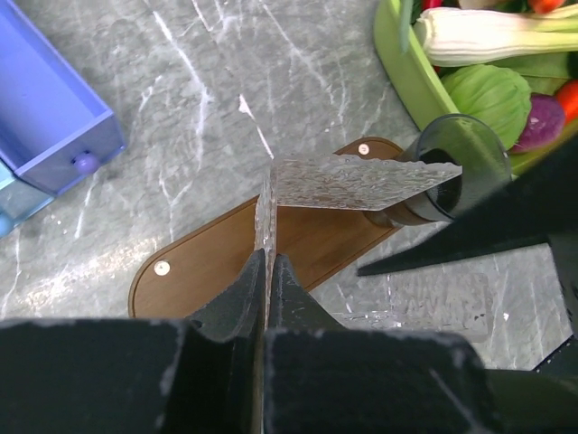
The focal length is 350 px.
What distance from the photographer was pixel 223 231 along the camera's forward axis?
311mm

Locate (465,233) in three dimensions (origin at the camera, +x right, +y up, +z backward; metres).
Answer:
(0.056, -0.005, -0.111)

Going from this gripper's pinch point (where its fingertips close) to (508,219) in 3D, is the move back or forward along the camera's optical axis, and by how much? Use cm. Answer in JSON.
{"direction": "back", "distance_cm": 5.3}

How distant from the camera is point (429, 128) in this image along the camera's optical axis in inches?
9.99

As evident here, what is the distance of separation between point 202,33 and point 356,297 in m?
0.31

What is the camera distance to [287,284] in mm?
106

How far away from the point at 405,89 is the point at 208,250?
270 mm

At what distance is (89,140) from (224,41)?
179 millimetres

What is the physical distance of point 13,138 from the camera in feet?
0.97

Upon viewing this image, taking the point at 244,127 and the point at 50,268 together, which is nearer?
the point at 50,268

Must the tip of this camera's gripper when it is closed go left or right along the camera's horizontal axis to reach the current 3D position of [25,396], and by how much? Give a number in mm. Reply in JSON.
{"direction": "left", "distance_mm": 17}

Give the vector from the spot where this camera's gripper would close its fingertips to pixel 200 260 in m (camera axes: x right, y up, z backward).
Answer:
(-0.069, -0.018, -0.153)

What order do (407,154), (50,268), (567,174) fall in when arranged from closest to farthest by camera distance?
(567,174) → (407,154) → (50,268)

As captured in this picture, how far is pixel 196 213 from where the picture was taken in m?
0.33

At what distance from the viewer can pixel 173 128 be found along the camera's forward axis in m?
0.34

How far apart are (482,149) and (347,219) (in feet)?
0.43

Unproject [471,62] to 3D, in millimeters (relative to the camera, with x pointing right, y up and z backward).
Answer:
(180, 153, -342)

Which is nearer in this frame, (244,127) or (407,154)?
(407,154)

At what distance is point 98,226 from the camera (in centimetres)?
30.9

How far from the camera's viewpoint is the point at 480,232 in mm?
106

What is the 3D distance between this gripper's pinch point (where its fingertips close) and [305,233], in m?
0.18

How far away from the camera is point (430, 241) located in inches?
4.90

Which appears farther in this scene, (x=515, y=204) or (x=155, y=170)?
(x=155, y=170)

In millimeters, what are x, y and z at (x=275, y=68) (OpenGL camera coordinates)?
(-13, 159, -372)

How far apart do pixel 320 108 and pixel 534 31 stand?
22.3 centimetres

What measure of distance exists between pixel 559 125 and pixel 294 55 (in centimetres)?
29.6

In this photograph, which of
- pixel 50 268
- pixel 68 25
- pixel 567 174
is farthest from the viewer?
pixel 68 25
